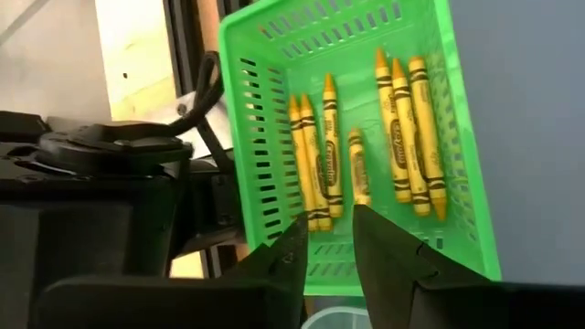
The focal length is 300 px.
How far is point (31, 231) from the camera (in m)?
0.069
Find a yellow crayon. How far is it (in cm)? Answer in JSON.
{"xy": [419, 190], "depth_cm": 16.6}
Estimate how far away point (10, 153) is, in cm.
10.1
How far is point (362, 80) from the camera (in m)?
0.187
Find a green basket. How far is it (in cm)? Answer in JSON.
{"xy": [291, 40], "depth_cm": 18.1}
